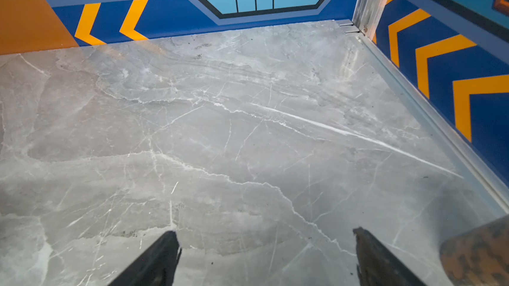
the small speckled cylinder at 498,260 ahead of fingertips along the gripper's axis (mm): 9
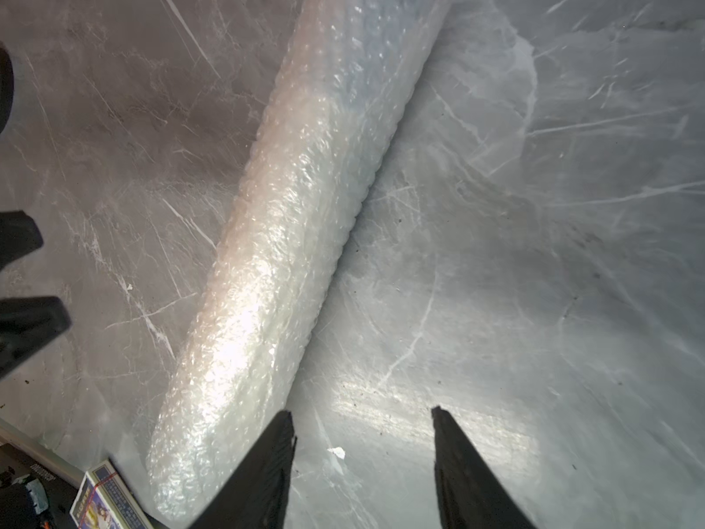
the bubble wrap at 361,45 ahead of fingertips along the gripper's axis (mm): 113
